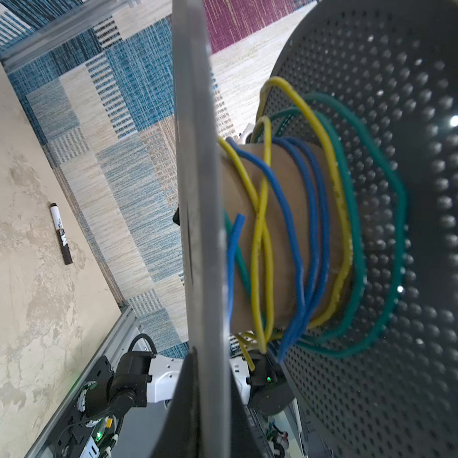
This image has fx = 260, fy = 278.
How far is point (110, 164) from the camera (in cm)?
74.9
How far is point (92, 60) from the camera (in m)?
0.704
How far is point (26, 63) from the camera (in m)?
0.711
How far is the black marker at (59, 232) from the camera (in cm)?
60.7
